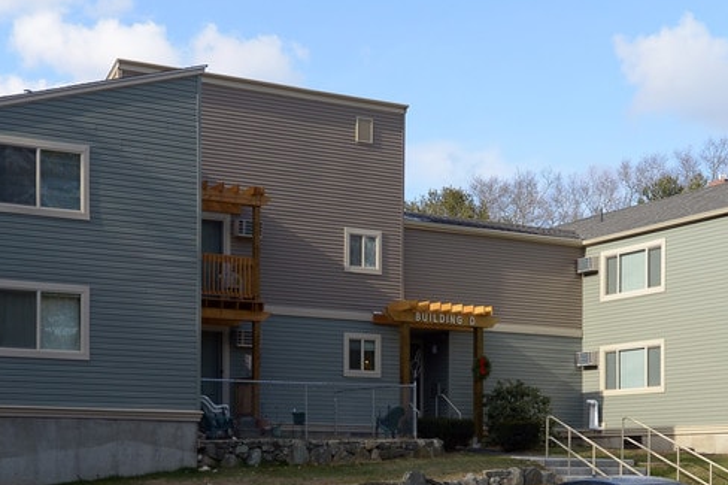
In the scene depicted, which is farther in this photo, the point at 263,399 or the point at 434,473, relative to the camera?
the point at 263,399

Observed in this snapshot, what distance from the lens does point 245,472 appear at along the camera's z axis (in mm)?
26549

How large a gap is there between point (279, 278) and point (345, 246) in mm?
2087

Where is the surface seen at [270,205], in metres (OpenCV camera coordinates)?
(-2.29, -0.91, 32.81)

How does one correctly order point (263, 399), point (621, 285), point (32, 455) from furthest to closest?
point (621, 285) → point (263, 399) → point (32, 455)

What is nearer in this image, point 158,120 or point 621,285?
point 158,120

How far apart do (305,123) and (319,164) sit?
1118 millimetres

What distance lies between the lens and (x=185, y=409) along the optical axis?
2713 centimetres

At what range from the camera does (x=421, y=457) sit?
95.2 feet

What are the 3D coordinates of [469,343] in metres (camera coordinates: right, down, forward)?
(2.85, 2.74, 35.34)

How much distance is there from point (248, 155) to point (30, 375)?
9.11 meters

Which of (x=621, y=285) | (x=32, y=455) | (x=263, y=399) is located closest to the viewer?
(x=32, y=455)

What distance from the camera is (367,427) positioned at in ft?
104

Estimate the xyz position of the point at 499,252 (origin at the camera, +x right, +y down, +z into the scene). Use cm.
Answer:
(381, 30, 3690)

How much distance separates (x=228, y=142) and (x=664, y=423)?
13.7 m

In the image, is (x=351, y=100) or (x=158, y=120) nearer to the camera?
(x=158, y=120)

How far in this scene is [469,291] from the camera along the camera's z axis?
118ft

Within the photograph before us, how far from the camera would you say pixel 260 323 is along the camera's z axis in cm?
3114

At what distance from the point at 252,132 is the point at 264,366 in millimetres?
5800

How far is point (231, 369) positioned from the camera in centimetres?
3132

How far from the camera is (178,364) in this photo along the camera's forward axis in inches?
1073

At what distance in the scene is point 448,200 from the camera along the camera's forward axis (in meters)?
64.3

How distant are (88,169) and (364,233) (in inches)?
361
